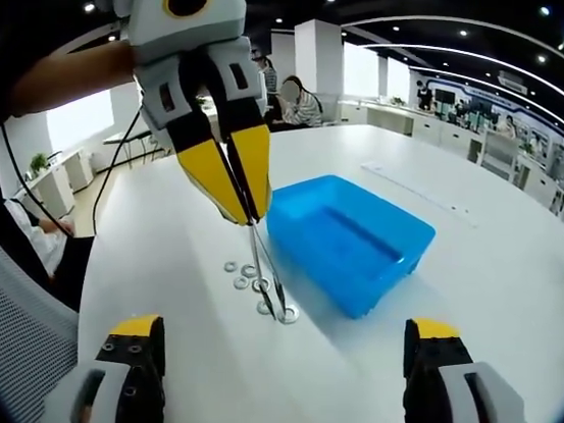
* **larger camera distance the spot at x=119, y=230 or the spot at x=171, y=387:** spot at x=119, y=230
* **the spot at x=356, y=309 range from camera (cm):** 15.5
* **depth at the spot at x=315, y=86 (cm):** 349.8
